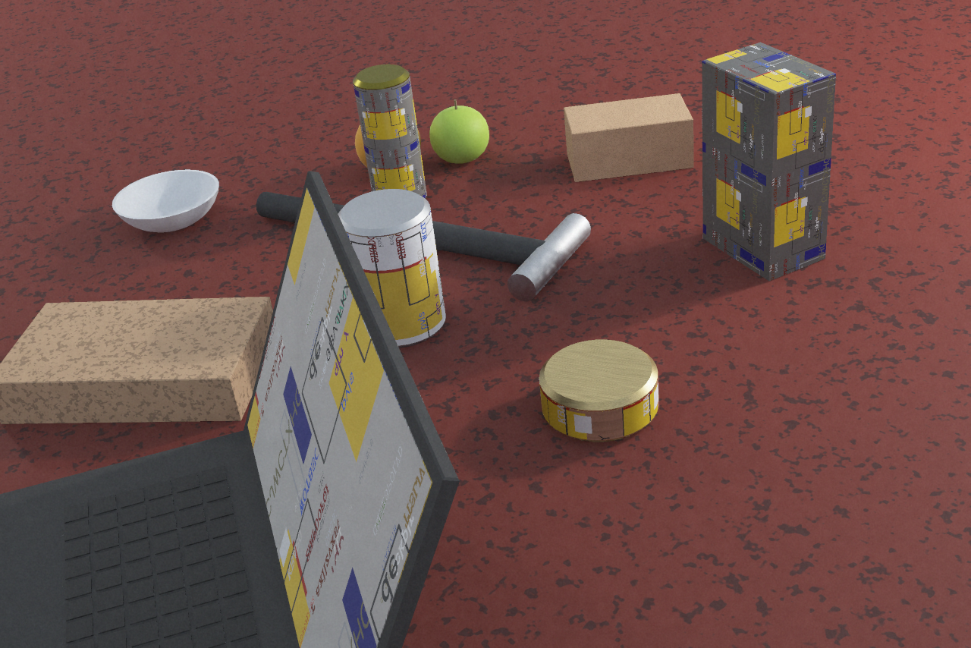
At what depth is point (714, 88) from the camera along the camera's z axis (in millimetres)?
986

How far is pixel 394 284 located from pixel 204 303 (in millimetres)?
167

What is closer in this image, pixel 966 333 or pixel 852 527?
pixel 852 527

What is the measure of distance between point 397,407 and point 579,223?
1.694ft

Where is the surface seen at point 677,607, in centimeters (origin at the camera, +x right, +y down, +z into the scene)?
(11.4, 16.8, 72.2)

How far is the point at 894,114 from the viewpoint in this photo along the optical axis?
125.2cm

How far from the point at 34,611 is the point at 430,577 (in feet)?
0.810

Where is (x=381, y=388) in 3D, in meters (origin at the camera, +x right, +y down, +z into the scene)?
(-0.052, 0.032, 0.617)

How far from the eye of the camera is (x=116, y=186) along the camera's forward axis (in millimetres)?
1300

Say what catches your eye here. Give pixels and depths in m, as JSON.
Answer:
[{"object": "can", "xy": [398, 260], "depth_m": 0.937}, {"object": "box", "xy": [136, 361], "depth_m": 0.933}]

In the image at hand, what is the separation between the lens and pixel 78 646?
0.728 meters

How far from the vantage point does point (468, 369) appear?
94.9 centimetres

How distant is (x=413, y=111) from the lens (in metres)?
1.143

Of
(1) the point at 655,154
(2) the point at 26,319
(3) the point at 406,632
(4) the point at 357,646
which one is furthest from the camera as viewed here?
(1) the point at 655,154

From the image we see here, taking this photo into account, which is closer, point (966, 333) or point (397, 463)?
point (397, 463)

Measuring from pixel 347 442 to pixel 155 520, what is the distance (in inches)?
8.84

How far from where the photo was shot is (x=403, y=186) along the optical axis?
3.817 ft

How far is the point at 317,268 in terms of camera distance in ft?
2.480
